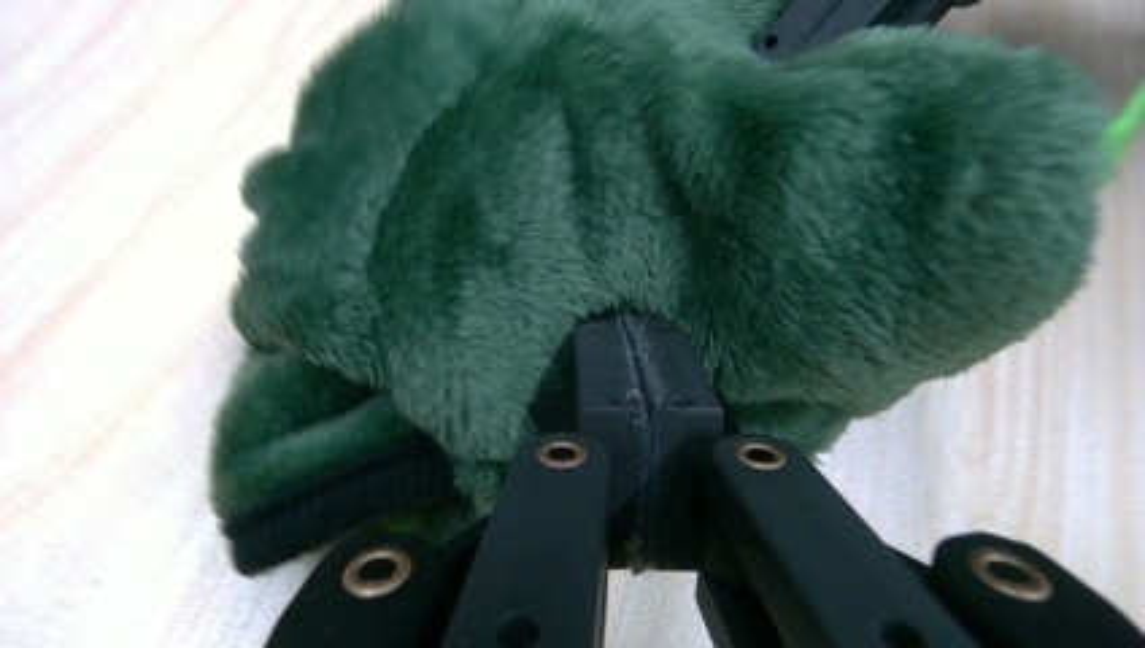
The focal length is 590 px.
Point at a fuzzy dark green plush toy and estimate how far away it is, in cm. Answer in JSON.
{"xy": [554, 163], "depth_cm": 10.0}
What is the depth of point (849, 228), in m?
0.09
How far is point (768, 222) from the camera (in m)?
0.09
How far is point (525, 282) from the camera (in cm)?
10.3
